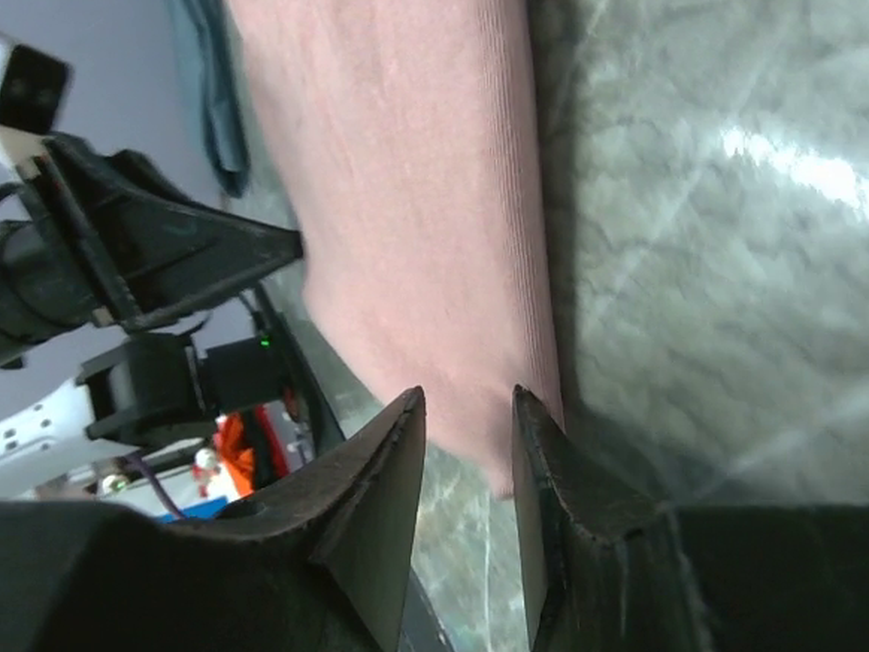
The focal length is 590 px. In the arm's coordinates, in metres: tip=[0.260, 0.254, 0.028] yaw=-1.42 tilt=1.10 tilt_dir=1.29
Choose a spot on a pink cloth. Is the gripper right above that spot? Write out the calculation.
Pink cloth: pixel (391, 79)
Going straight down, the gripper lands at: (501, 392)
Offset right in the picture ≈ -0.046 m
Offset up in the picture ≈ 0.072 m
Picture right, in the arm's axes = (cos(yaw), sin(yaw)) = (cos(-1.42), sin(-1.42)) = (0.150, -0.989)
Picture up, in the arm's axes = (-sin(yaw), cos(yaw)) = (0.989, 0.150)
Move = offset right · picture right + offset up · picture up = -0.046 · (0.150, -0.989) + 0.072 · (0.989, 0.150) = (0.064, 0.056) m
Target = tip + move = (0.260, 0.254) + (0.064, 0.056) = (0.324, 0.310) m
Distance to move = √(0.064² + 0.056²) = 0.085 m
Lined up (within 0.02 m)? 0.085 ≥ 0.02, so no
